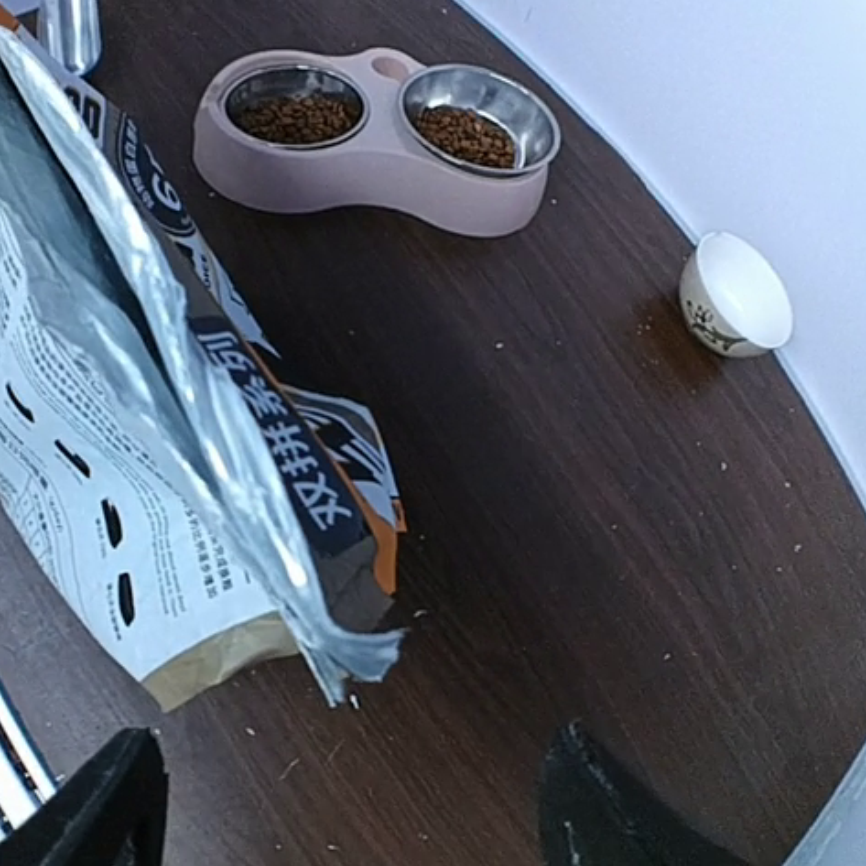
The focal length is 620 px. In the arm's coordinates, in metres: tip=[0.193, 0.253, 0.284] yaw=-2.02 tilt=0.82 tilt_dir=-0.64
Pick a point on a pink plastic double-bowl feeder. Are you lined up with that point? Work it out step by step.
Pink plastic double-bowl feeder: at (379, 163)
Spot straight below the gripper: (263, 698)
Gap right in the picture ~ 0.074 m
Gap up in the picture ~ 0.374 m
Picture right, in the arm's axes = (cos(yaw), sin(yaw)) = (cos(-2.02), sin(-2.02)) = (-0.434, -0.901)
Picture up, in the arm's axes = (-sin(yaw), cos(yaw)) = (0.901, -0.434)
Move = gap right * picture right + gap up * picture up = 0.074 * (-0.434, -0.901) + 0.374 * (0.901, -0.434) = (0.305, -0.229) m
Goal = tip + move = (0.193, 0.253) + (0.305, -0.229) = (0.498, 0.024) m
Distance to move = sqrt(0.305**2 + (-0.229)**2) = 0.381 m
Lined up (within 0.02 m)? 0.381 >= 0.02, so no
